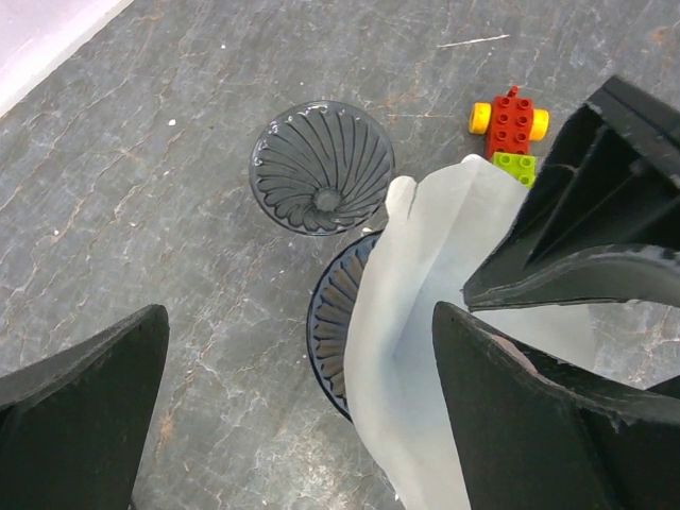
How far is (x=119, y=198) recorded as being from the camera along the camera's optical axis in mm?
436

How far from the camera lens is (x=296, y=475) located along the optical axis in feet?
1.225

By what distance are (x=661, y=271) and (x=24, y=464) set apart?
120 mm

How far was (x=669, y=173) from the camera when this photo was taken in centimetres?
10.0

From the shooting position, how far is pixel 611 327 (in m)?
0.394

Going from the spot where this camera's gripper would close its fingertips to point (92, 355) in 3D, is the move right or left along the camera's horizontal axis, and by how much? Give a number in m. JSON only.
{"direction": "left", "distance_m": 0.040}

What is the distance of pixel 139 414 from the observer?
120mm

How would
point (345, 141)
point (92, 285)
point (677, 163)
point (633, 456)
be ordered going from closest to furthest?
point (633, 456) → point (677, 163) → point (345, 141) → point (92, 285)

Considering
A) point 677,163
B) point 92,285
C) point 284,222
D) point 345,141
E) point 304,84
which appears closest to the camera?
point 677,163

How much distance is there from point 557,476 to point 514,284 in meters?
0.078

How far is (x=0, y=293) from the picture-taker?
16.42 inches

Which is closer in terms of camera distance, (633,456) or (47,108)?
(633,456)

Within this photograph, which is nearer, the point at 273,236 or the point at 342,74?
the point at 273,236

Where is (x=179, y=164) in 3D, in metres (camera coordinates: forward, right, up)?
(0.442, -0.159, 0.090)

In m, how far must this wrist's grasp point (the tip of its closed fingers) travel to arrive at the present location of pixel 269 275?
0.269

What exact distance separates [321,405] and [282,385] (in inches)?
1.47

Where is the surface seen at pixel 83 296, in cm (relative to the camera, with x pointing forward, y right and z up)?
(41.4, -24.2, -4.0)

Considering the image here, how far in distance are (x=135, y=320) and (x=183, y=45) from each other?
43.9cm

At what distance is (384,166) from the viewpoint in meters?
0.351

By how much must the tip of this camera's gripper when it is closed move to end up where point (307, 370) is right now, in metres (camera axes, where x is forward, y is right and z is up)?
(0.244, -0.014, -0.080)

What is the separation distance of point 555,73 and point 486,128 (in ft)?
0.323

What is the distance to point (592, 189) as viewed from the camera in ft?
0.437

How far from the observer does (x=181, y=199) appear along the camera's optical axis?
0.433 metres

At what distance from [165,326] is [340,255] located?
0.091m

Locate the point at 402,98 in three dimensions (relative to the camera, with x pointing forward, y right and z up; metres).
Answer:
(0.450, 0.059, 0.151)

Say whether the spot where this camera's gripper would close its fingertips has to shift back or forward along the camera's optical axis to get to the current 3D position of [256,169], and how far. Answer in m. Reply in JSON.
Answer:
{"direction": "forward", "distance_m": 0.201}

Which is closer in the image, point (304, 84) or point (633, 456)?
point (633, 456)
